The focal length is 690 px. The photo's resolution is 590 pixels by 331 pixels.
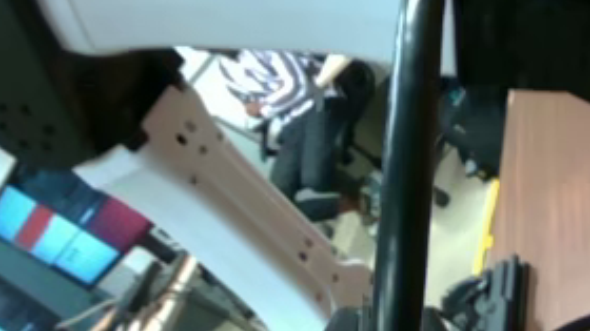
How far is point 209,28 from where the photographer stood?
0.281 meters

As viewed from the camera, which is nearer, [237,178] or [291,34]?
[291,34]

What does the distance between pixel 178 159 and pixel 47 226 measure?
171.5 cm

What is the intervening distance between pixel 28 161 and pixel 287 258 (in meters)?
0.149

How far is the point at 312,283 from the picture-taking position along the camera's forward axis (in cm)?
42.1

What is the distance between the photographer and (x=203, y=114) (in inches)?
15.50

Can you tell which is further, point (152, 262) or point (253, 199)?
point (152, 262)

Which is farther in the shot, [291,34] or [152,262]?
[152,262]

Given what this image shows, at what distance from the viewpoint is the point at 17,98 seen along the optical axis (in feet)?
1.065

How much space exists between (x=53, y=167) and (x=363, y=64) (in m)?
2.286

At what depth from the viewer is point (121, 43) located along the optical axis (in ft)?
0.991

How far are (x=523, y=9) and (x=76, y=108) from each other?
0.207m

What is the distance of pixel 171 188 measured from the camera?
1.219 ft

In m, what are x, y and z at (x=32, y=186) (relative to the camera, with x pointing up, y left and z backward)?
(-0.047, 0.673, -1.908)

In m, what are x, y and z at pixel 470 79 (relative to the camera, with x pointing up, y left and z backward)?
(0.032, -0.065, -0.243)

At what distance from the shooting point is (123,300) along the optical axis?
6.686ft

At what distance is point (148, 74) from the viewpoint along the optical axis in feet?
1.207

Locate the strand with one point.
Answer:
(403, 112)
